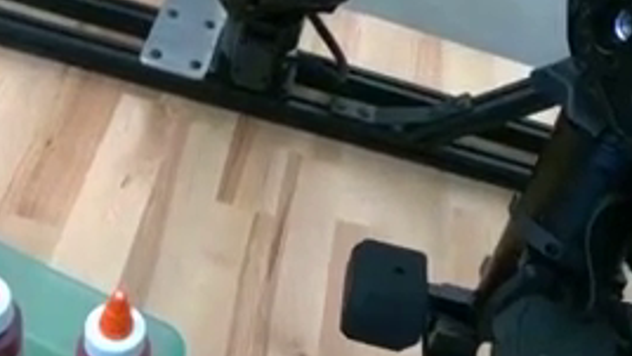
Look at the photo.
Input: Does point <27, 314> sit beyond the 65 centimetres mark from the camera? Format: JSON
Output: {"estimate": false}
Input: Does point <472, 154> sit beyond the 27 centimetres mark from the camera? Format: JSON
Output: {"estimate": true}
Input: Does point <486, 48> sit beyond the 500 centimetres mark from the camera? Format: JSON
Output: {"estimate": false}
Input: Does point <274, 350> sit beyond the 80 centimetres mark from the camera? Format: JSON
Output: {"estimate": false}
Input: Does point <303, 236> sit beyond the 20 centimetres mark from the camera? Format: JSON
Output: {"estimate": true}
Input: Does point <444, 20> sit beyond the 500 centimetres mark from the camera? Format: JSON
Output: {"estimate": false}
